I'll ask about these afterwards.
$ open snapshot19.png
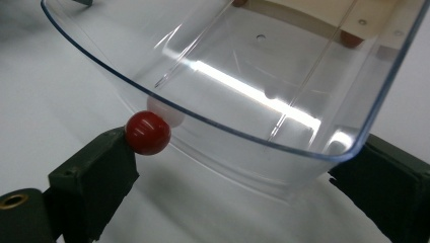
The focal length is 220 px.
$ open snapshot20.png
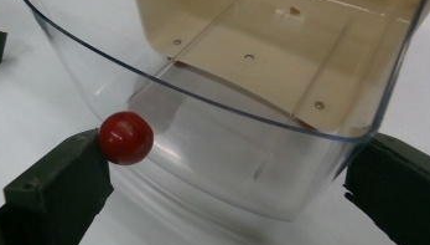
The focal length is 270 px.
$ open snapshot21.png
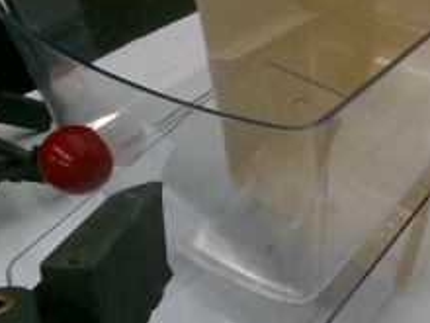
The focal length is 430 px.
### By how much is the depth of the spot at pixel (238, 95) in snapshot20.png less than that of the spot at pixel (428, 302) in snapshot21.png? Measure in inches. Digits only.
1.3

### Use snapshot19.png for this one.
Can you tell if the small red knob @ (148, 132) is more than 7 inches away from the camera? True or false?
false

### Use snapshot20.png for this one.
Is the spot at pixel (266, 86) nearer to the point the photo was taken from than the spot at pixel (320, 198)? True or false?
false

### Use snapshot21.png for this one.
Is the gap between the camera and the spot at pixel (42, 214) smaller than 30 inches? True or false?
true

